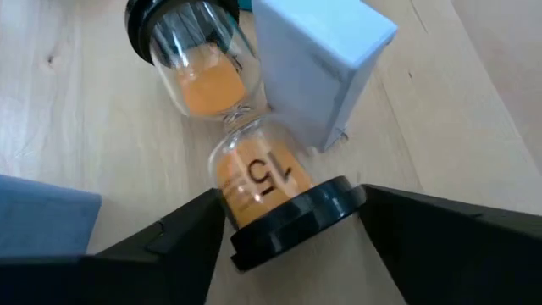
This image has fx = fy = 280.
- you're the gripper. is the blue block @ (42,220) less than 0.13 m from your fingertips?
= Yes.
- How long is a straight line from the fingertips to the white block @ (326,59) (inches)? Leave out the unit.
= 2.4
